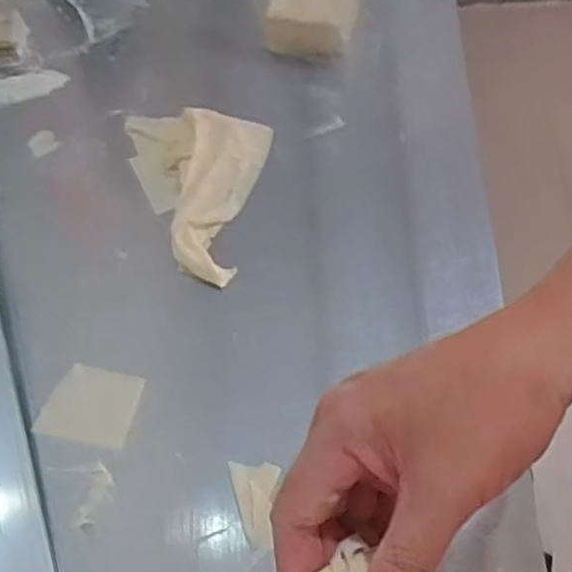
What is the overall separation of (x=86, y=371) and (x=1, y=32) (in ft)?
1.551

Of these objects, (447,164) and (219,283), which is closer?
(219,283)

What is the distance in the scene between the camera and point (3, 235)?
33.47 inches

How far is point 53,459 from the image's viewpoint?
70.2cm

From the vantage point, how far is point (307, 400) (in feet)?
2.342

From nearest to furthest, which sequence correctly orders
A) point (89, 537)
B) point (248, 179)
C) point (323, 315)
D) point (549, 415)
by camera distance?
point (549, 415), point (89, 537), point (323, 315), point (248, 179)

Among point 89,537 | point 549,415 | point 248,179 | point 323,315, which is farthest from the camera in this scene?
point 248,179

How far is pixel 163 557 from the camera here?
641mm

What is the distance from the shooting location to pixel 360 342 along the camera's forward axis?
0.751m

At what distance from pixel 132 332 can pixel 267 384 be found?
14.9cm

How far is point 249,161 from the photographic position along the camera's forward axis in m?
0.882

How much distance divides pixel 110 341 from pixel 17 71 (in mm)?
405

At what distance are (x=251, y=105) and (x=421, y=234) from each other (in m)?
0.262

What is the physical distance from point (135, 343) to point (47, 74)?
15.63 inches

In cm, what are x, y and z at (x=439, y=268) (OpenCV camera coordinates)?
(16.5, -1.7, 78.6)

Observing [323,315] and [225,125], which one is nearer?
[323,315]

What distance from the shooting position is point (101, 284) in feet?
2.642

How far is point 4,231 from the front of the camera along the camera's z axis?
33.67 inches

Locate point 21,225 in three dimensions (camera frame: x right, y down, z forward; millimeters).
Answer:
(-279, -56, 859)

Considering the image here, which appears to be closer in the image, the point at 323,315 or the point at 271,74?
the point at 323,315

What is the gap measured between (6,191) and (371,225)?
1.339 feet

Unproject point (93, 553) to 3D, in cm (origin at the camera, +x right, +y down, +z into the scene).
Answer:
(-17.1, 23.9, 64.6)

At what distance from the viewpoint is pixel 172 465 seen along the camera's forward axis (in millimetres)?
685
